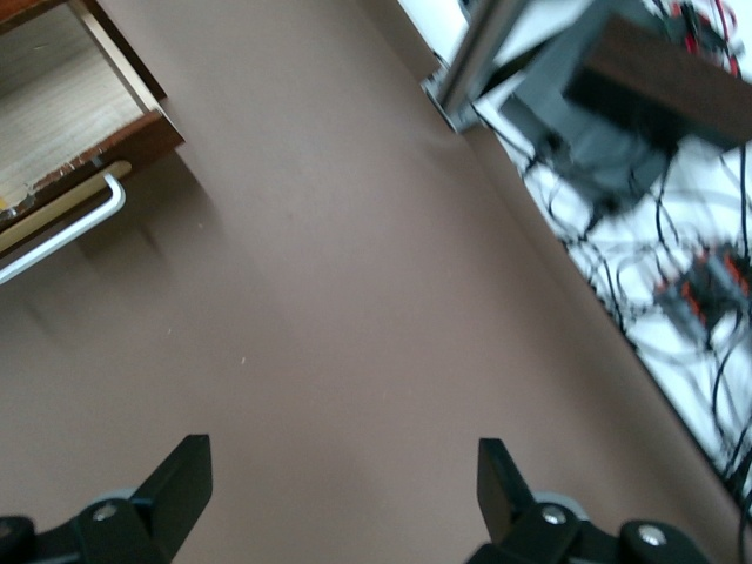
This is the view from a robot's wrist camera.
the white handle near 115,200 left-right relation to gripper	left
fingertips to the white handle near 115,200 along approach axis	30.3 centimetres
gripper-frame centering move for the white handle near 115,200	left by 24.9 centimetres and up by 10.9 centimetres
